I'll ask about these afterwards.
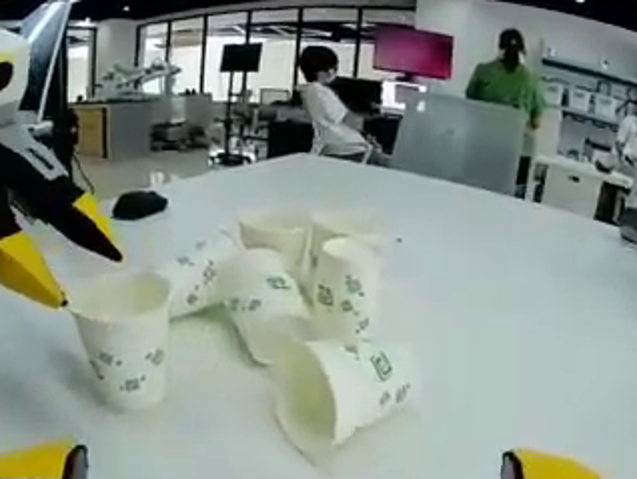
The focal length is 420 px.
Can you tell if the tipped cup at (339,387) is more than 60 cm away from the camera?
no
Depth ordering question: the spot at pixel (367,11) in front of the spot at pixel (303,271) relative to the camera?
no
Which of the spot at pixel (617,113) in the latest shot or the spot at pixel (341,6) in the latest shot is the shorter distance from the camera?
spot at pixel (617,113) in the latest shot
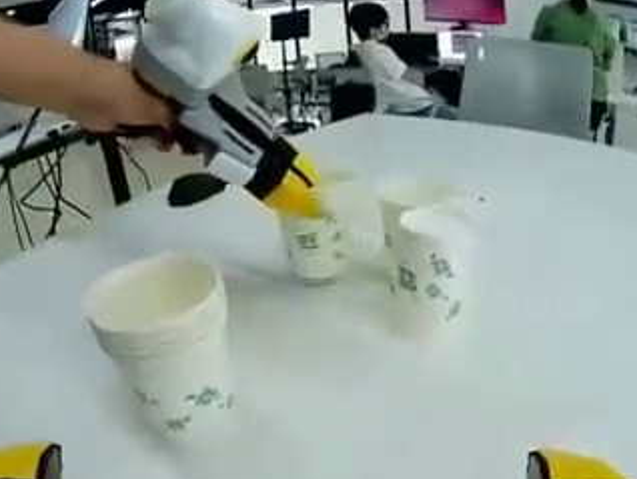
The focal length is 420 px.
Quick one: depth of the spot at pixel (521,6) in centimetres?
407.1
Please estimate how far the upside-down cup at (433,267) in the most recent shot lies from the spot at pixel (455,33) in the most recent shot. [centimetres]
308.6
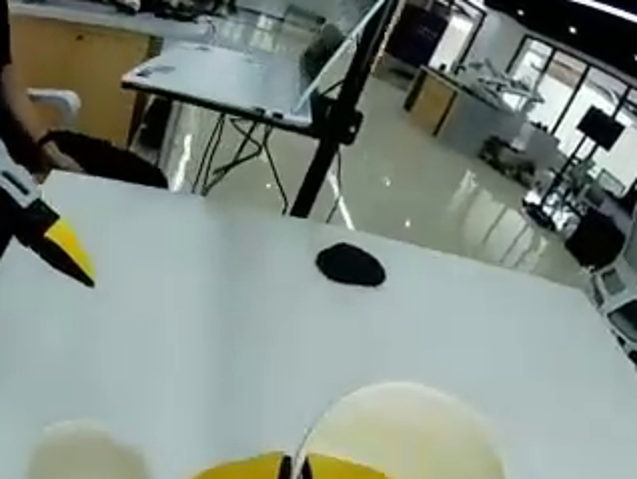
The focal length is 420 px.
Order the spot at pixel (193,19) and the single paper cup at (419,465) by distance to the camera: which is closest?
single paper cup at (419,465)
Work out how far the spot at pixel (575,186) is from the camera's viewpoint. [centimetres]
423.8
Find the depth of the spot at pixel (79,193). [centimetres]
50.3
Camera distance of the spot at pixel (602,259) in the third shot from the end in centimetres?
68.4
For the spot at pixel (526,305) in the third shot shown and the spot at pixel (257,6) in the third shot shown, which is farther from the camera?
spot at pixel (257,6) in the third shot shown
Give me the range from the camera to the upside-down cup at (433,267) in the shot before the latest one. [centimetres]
27.9
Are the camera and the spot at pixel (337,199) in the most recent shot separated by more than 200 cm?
yes
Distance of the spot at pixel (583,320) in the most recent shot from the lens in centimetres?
84.7
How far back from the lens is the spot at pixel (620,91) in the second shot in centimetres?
221.0
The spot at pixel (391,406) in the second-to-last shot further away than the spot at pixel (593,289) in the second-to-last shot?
no
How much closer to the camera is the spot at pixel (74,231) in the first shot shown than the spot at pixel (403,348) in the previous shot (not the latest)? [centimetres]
6.0
